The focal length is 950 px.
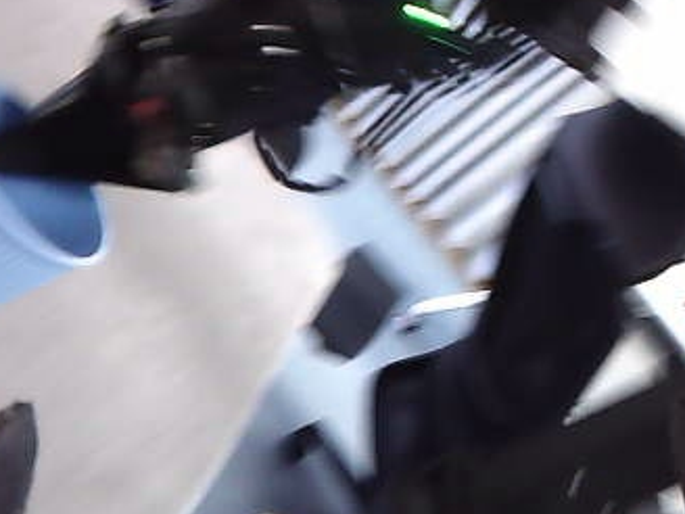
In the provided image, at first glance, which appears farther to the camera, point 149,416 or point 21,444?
point 149,416

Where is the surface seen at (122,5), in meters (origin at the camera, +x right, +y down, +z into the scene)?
(-0.207, -0.237, 0.892)

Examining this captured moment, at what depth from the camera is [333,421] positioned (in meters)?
2.28

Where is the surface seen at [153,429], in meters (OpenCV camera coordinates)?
(-0.117, 0.107, 0.591)

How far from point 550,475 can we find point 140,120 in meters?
0.32

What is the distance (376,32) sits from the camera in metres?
0.35

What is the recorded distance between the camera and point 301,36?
351 millimetres

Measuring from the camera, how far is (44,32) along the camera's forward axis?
757mm

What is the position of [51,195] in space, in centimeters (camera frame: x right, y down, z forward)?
(-11.6, -2.5, 38.0)

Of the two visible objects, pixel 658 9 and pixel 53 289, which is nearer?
pixel 658 9

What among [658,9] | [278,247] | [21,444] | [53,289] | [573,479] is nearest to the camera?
[21,444]

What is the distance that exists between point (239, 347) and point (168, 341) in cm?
7.5

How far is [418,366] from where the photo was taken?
1839 mm

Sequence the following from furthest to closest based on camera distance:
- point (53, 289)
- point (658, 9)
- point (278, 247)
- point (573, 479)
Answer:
point (278, 247), point (53, 289), point (573, 479), point (658, 9)

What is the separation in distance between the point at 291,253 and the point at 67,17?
0.917 ft

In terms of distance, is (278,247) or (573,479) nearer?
(573,479)

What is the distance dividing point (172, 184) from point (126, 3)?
0.57m

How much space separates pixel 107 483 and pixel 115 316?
0.414 ft

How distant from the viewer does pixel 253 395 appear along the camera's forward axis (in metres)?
0.69

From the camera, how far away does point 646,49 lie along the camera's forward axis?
0.35 metres

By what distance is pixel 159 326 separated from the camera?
0.66 m

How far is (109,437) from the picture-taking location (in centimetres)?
55.7

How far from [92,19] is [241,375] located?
1.163 ft
